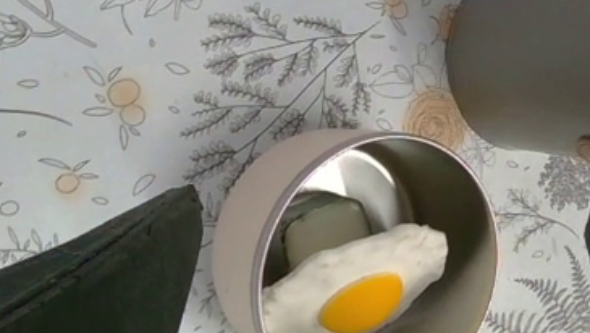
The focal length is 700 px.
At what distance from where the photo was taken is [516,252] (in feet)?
1.30

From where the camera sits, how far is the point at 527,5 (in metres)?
0.30

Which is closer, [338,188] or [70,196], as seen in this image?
[70,196]

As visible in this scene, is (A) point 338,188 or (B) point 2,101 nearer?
(B) point 2,101

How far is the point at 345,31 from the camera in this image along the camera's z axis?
1.106ft

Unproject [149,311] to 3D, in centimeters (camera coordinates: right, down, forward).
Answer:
(-2.5, 2.5, 12.9)

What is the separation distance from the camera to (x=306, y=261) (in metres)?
0.27

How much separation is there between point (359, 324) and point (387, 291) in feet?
0.06

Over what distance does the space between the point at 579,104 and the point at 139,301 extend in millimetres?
214

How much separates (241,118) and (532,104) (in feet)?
0.43

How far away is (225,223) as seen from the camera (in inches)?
11.94

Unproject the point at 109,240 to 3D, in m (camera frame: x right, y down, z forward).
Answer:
(-0.029, 0.012, 0.119)

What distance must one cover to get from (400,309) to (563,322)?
154 millimetres

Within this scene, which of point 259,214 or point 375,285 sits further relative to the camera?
point 375,285

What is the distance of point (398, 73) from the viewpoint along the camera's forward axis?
0.35 metres

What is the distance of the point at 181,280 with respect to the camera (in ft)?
0.48

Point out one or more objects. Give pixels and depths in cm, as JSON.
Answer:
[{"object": "shallow round tier", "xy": [243, 249], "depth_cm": 27.6}, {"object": "fried egg", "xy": [356, 290], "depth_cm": 29.5}]

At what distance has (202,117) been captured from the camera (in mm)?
315
